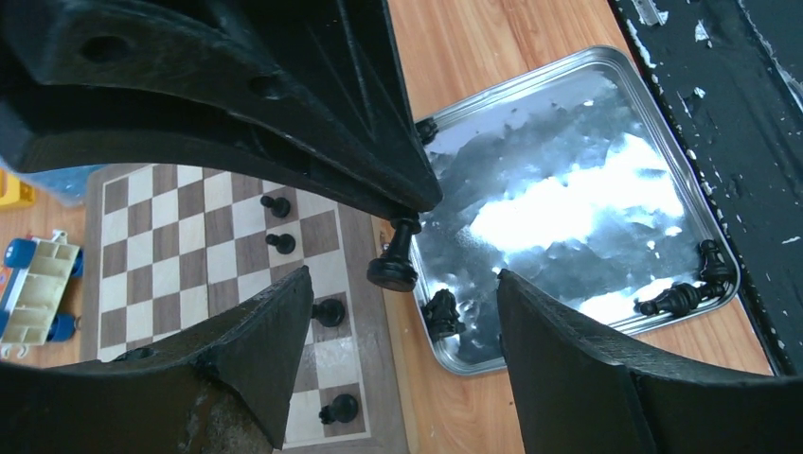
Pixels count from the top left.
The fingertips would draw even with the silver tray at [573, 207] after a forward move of 10 centimeters.
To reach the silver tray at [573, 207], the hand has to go right.
